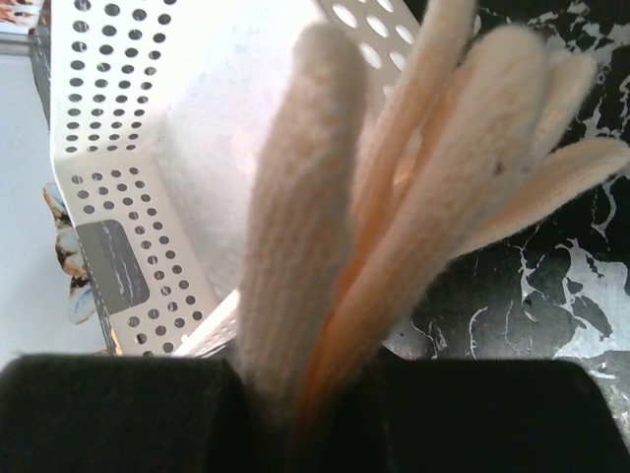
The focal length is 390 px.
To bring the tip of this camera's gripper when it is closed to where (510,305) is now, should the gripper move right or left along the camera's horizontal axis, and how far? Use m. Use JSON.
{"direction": "right", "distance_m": 0.078}

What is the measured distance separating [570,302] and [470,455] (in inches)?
5.14

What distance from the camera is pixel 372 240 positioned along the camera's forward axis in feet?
0.23

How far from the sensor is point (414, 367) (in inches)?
1.28

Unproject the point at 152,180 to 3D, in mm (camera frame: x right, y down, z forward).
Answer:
(-143, -52, 335)

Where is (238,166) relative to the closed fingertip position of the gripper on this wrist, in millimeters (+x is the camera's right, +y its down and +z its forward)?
(-50, -70, 112)

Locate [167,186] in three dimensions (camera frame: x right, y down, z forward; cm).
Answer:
(-13.0, -4.8, 33.9)

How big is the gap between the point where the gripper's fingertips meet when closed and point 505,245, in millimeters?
76

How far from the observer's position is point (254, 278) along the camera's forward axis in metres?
0.06

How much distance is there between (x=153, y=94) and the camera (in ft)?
0.95

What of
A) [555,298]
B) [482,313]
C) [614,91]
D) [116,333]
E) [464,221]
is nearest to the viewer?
[464,221]

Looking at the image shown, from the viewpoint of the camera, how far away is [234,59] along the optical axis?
0.24 m

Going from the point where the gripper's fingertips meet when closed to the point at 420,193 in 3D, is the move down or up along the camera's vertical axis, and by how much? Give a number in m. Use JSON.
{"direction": "up", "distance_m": 0.028}

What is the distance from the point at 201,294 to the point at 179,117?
144 millimetres

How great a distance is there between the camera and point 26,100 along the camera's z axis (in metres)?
0.74

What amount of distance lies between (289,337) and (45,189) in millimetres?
890

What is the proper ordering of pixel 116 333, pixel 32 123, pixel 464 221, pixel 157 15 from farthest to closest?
pixel 32 123 > pixel 116 333 > pixel 157 15 > pixel 464 221

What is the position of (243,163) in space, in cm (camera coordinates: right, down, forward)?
(-4.8, -5.1, 25.6)

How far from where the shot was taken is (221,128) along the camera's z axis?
268 millimetres

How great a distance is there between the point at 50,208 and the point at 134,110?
619 millimetres

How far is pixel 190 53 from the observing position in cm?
26.7

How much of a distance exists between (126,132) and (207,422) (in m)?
0.33

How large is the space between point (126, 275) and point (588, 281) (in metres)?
0.30

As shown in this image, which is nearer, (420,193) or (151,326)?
(420,193)

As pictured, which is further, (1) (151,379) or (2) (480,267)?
(2) (480,267)

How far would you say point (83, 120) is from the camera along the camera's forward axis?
280 mm

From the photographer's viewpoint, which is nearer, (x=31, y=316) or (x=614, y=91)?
(x=614, y=91)
